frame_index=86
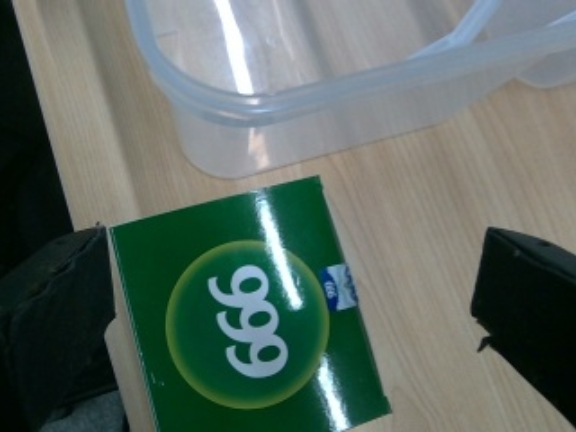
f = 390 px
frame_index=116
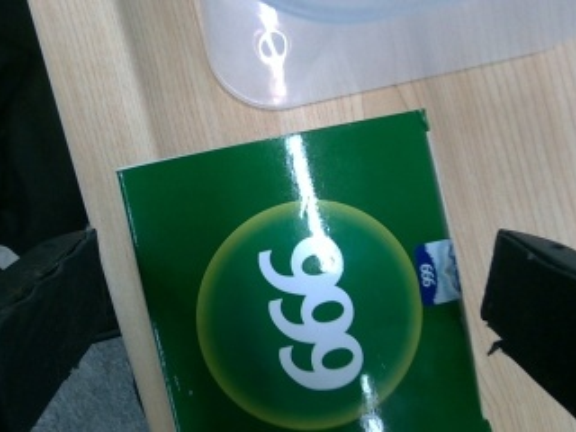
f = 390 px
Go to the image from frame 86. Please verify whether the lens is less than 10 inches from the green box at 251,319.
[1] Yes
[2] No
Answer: 1
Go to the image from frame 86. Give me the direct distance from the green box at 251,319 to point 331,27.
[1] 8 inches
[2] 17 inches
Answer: 1
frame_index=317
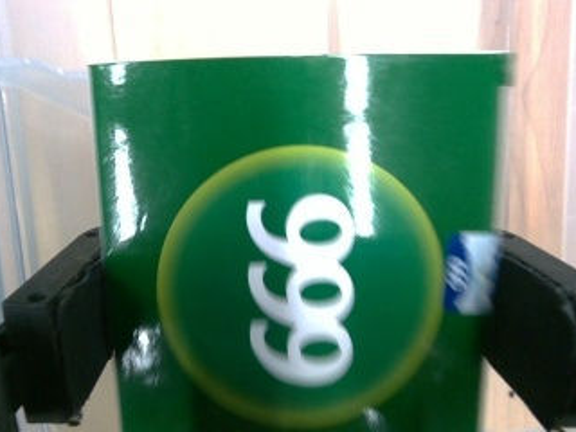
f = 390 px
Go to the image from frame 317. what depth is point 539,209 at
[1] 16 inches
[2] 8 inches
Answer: 2
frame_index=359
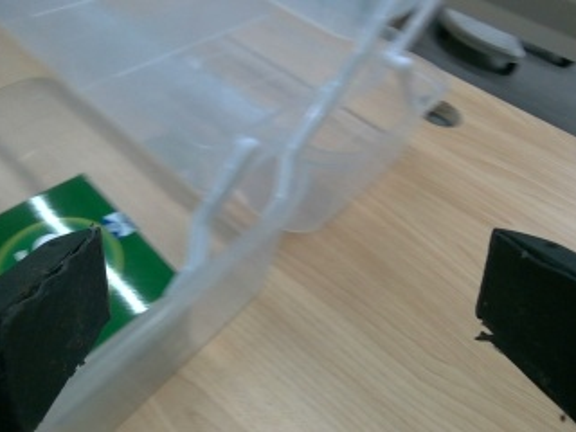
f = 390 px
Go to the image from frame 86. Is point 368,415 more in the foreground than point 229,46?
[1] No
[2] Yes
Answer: 2
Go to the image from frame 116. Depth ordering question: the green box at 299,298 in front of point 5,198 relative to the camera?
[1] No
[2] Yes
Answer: 2
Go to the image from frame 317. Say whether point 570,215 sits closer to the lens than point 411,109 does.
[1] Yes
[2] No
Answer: 2
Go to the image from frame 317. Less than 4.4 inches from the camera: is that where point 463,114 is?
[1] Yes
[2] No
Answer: 1
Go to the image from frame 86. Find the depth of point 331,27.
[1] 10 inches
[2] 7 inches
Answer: 1
